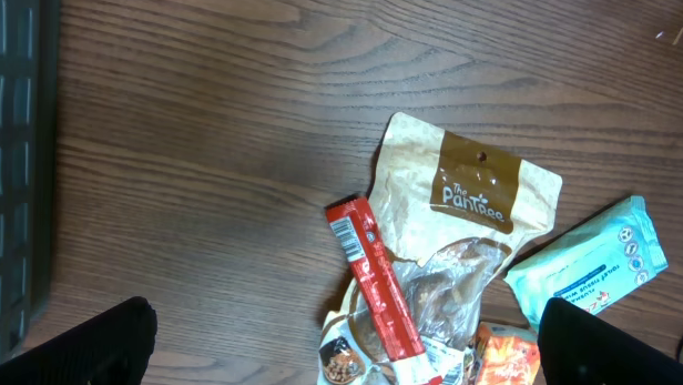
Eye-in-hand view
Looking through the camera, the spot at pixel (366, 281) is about 27.2 centimetres away.
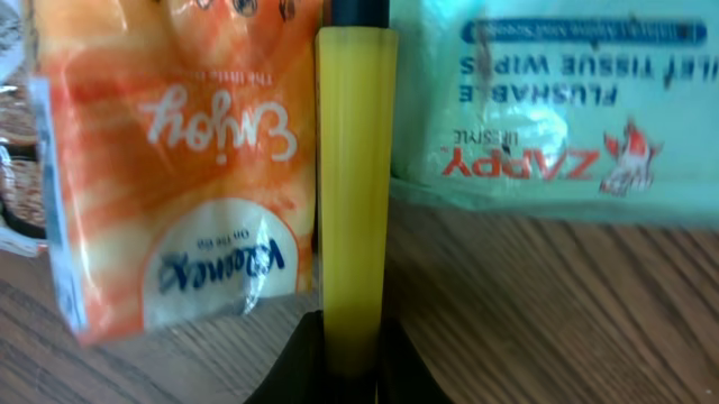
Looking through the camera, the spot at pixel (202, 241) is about 7.5 centimetres away.
